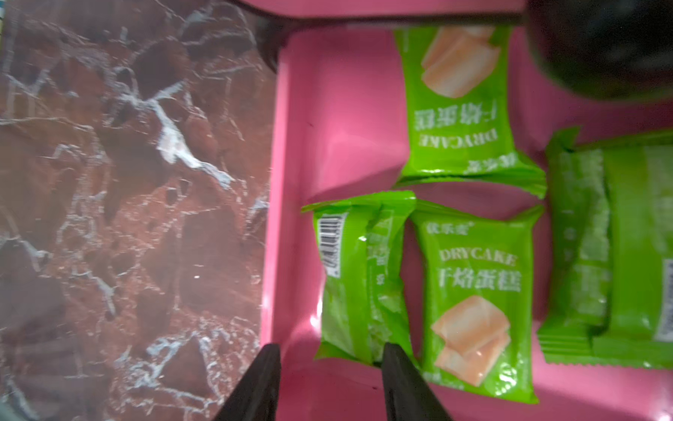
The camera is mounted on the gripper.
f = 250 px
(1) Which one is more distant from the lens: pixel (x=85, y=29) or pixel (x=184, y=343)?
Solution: pixel (x=85, y=29)
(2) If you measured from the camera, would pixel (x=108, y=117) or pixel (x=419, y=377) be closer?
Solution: pixel (x=419, y=377)
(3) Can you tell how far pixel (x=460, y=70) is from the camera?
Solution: 99 mm
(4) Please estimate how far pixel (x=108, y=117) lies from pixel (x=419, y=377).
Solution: 255 mm
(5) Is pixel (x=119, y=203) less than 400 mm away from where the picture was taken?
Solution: yes
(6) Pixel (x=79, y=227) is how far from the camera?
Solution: 196 mm
